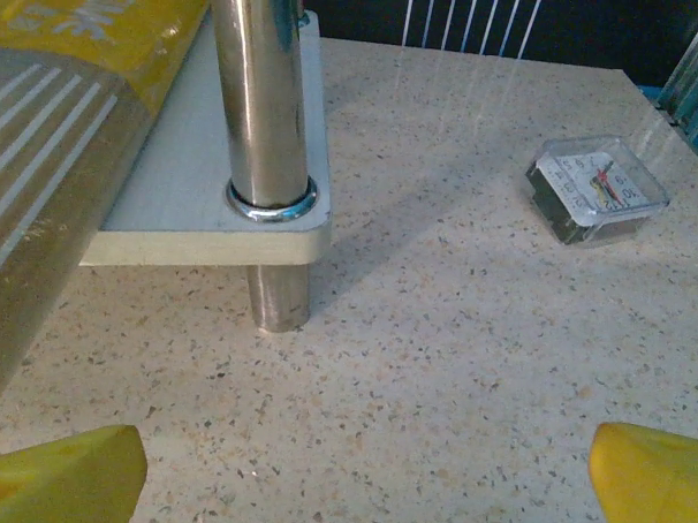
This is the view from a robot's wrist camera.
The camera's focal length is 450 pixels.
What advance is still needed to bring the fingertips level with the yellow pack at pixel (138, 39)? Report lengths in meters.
0.124 m.

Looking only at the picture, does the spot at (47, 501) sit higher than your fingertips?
Nope.

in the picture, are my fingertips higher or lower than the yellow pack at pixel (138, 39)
Lower.

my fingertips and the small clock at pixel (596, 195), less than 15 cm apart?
Nope.

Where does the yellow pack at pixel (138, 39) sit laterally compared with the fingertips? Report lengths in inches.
Left 3.4 in.

